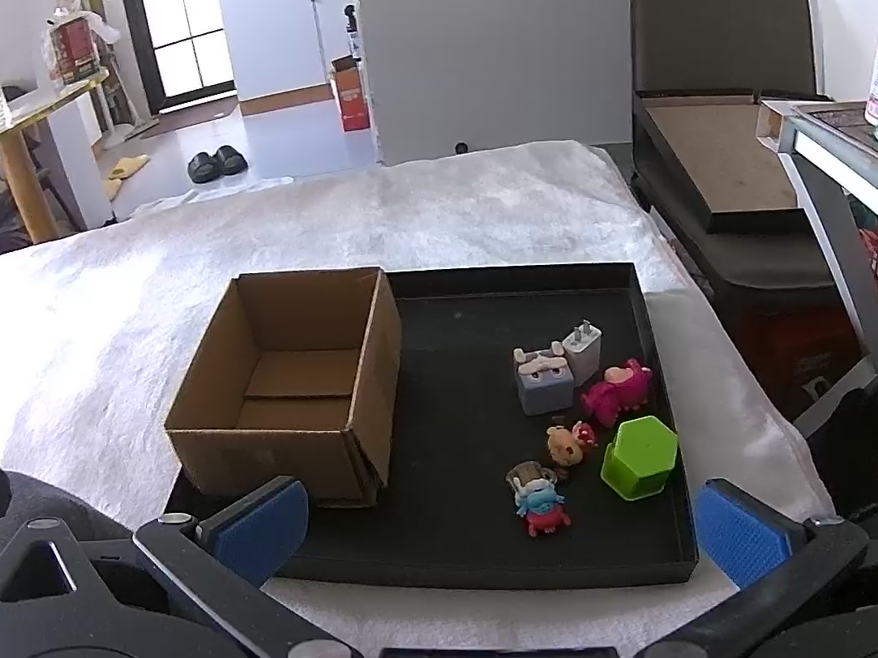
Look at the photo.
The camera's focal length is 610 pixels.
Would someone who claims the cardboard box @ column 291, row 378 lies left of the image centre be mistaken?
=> No.
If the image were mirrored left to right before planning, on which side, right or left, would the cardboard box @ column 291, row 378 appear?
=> Right.
